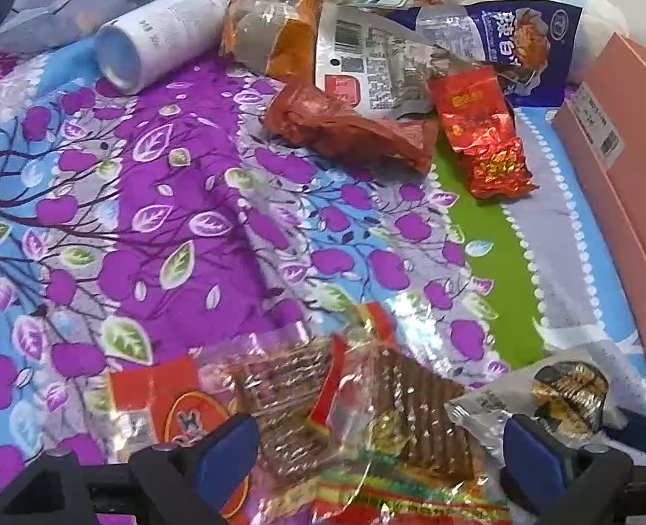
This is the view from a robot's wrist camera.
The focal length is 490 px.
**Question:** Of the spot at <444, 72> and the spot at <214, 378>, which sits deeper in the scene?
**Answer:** the spot at <444, 72>

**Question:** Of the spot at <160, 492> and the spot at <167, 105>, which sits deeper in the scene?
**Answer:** the spot at <167, 105>

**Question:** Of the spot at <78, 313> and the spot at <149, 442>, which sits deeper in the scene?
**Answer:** the spot at <78, 313>

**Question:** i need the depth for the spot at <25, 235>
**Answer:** approximately 23cm

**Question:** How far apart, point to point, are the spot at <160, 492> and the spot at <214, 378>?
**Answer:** approximately 14cm

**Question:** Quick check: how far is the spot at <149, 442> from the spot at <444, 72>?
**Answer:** approximately 32cm

